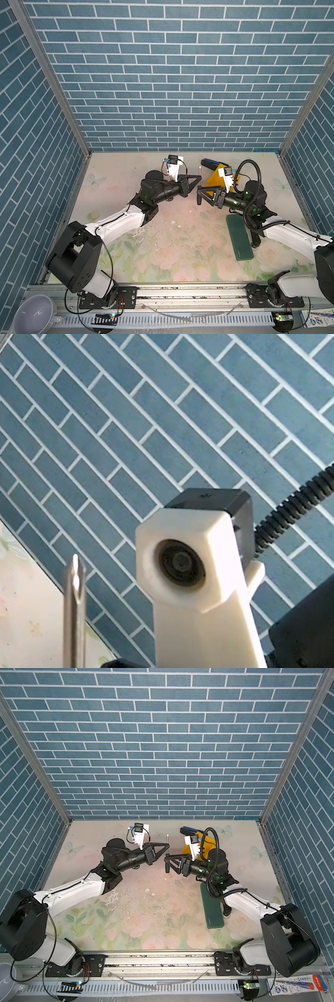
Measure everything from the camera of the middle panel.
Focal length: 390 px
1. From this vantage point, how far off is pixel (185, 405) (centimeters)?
65 centimeters
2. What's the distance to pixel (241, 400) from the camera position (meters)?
0.64 meters
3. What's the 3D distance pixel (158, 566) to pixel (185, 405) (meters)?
0.54 meters
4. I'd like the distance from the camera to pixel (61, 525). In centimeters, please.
72 centimeters
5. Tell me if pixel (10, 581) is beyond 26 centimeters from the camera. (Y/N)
Y
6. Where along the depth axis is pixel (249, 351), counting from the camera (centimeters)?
63 centimeters
